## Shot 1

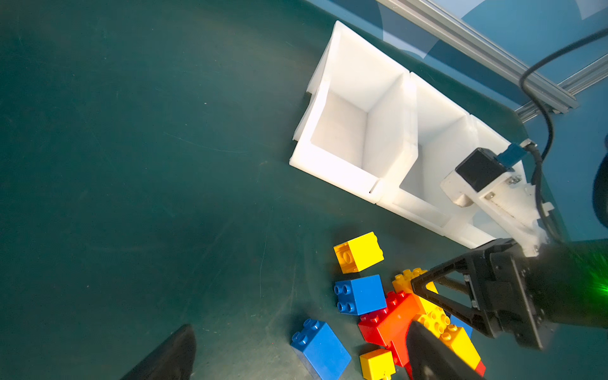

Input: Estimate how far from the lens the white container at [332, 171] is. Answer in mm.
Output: About 250mm
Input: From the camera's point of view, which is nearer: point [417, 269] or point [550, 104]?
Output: Point [417, 269]
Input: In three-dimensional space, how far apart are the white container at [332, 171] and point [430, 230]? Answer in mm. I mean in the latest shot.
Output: About 186mm
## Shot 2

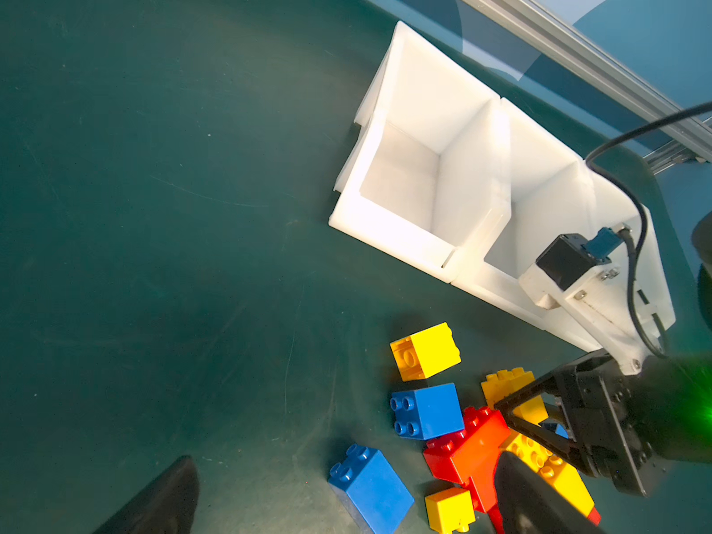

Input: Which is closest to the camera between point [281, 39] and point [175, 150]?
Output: Point [175, 150]
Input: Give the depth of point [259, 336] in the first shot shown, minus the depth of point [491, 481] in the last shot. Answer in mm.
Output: -35mm
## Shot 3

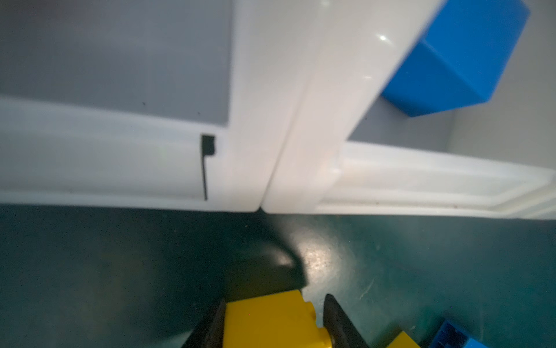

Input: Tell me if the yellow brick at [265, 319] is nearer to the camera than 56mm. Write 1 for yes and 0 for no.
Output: 0
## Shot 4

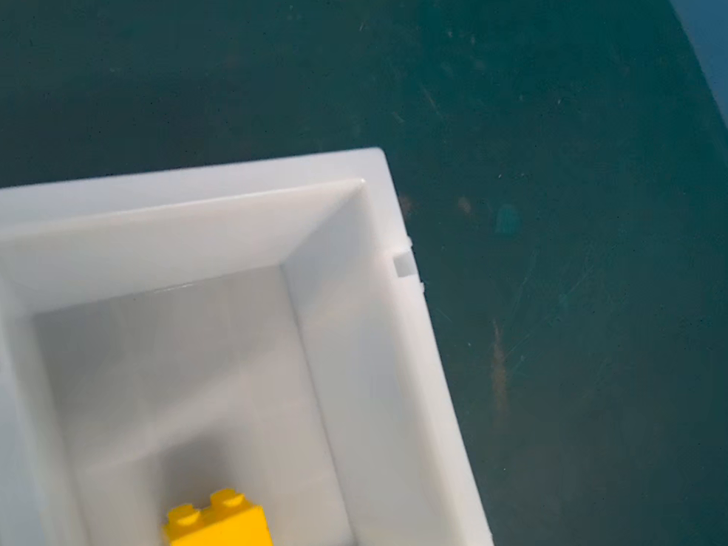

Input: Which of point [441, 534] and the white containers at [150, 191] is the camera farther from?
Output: Point [441, 534]
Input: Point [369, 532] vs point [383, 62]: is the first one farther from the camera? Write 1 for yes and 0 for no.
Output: 0
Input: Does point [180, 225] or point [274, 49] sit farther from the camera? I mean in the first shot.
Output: Point [274, 49]
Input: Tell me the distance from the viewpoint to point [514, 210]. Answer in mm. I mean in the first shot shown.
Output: About 181mm
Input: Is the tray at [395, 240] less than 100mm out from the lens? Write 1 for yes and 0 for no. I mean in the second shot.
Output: 0
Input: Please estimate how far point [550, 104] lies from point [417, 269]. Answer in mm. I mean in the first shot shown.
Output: About 687mm
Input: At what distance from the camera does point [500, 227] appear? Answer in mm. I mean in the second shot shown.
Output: About 246mm
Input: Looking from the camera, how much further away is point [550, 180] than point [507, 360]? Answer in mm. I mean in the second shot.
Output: About 63mm
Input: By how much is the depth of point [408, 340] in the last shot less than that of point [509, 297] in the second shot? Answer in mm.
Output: 129mm
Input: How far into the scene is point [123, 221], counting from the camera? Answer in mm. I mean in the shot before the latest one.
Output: About 81mm
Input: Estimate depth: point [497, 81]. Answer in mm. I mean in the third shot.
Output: About 69mm
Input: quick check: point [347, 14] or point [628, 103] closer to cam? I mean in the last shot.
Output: Point [347, 14]
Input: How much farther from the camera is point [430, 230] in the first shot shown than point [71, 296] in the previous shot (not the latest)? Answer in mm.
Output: 236mm
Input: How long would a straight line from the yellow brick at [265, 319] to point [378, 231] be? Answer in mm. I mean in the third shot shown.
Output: About 76mm
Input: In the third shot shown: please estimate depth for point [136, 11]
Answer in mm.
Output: About 71mm
